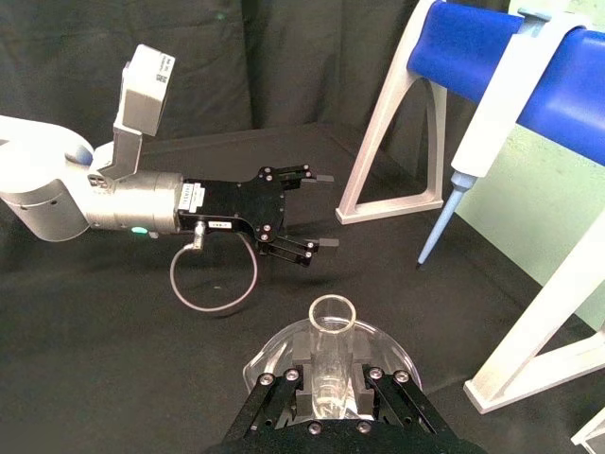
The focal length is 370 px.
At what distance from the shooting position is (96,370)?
0.334m

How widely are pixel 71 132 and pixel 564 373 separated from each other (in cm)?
50.7

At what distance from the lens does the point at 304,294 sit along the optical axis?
41.5 cm

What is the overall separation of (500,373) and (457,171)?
16.6 cm

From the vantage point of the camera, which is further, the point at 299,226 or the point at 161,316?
the point at 299,226

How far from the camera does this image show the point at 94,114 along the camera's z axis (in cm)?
67.2

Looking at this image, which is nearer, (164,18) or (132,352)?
(132,352)

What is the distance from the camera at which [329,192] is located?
23.05 inches

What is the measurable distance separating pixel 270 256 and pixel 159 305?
0.139 metres

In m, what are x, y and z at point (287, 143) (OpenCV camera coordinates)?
(-0.027, -0.164, 0.724)

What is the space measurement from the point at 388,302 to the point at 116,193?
0.964 feet

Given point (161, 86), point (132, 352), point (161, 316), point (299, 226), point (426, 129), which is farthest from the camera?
point (426, 129)

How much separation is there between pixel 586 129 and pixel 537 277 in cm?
63.4

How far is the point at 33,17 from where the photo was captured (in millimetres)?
564

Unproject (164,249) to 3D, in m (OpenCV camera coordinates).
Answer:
(-0.172, 0.027, 0.466)

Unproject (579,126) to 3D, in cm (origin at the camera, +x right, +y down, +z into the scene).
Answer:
(18.5, -6.8, 24.7)

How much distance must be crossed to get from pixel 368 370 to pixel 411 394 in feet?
0.063

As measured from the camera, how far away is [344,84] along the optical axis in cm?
76.3

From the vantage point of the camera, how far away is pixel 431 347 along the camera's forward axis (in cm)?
36.7

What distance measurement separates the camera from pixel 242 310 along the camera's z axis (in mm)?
393

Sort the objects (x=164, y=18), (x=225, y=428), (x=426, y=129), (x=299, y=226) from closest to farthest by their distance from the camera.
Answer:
(x=225, y=428), (x=299, y=226), (x=164, y=18), (x=426, y=129)

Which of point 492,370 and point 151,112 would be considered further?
point 492,370

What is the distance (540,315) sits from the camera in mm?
262
